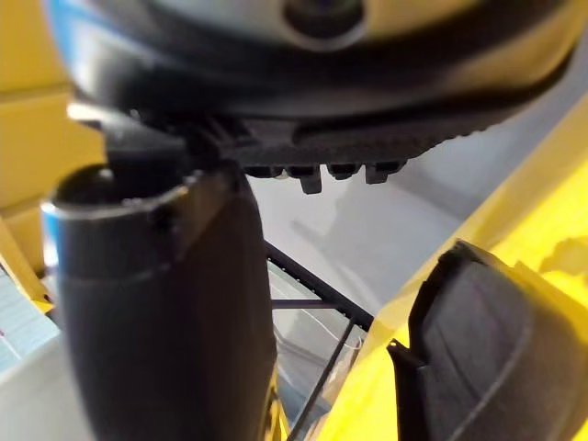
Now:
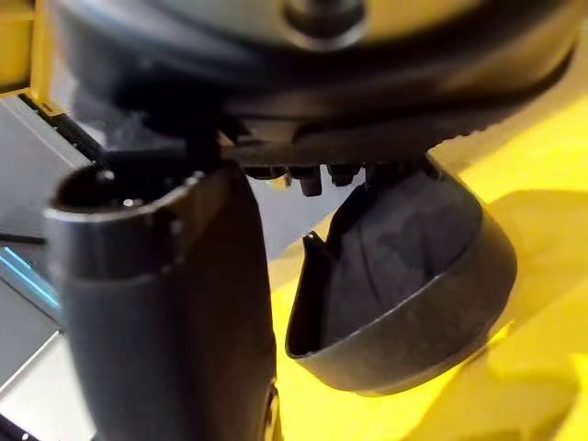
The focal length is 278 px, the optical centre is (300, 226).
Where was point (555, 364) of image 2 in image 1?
out of view
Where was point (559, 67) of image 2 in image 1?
on the gripper
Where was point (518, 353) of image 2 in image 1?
out of view
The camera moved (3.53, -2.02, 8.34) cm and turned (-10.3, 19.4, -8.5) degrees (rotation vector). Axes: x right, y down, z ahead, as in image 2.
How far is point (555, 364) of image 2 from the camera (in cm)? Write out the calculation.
Same point in image 1: out of view, so can't triangulate
Depth: about 9.8 cm
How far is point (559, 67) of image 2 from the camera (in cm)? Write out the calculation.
Same point in image 1: it moves with the camera, so can't triangulate
Depth: about 5.6 cm
